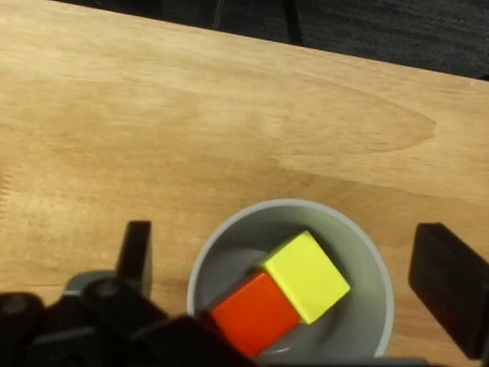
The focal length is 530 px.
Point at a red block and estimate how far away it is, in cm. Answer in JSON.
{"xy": [256, 316], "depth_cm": 23.8}
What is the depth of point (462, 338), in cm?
13.4
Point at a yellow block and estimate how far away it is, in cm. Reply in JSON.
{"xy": [300, 268], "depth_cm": 23.9}
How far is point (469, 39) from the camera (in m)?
1.107
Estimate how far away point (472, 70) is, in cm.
109.7
